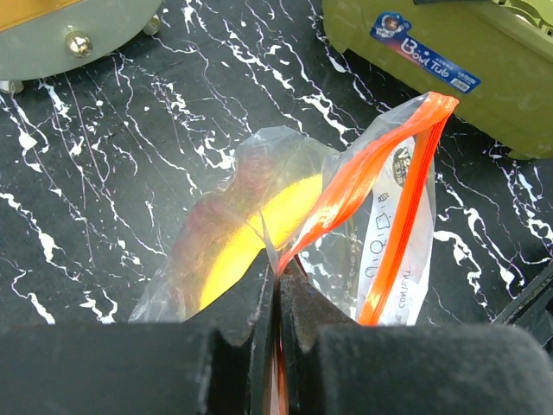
the spot at (212, 196) distance from viewpoint (cm) ... 39
depth of the spot at (289, 242) (cm) ... 12
far object the spot at (207, 358) vs the spot at (77, 168) ... spot at (77, 168)
